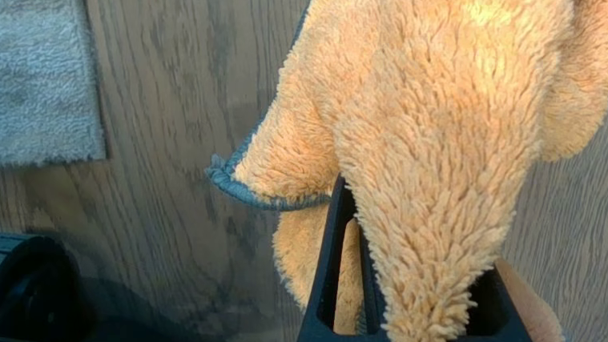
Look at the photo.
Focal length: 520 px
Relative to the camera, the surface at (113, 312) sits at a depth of 552 millimetres.
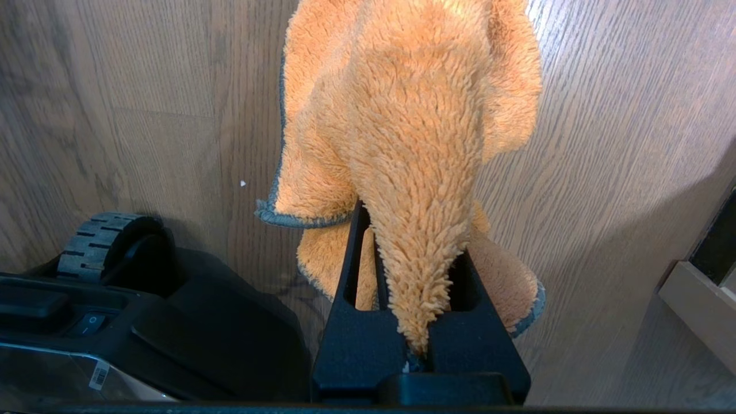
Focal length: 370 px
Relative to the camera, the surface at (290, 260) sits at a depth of 488 millimetres.
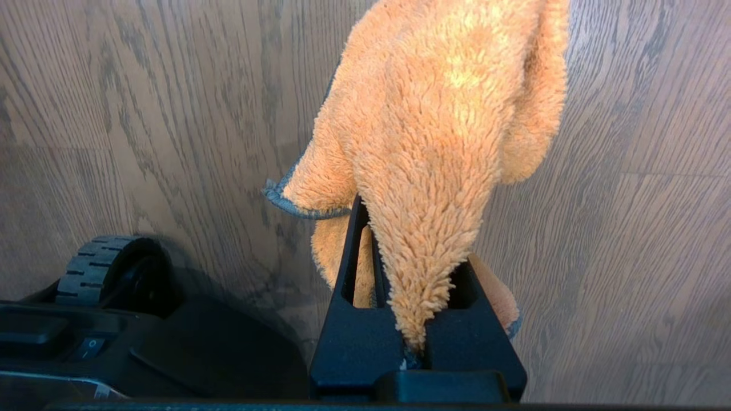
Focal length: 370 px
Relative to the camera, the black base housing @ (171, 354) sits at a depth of 358 millimetres.
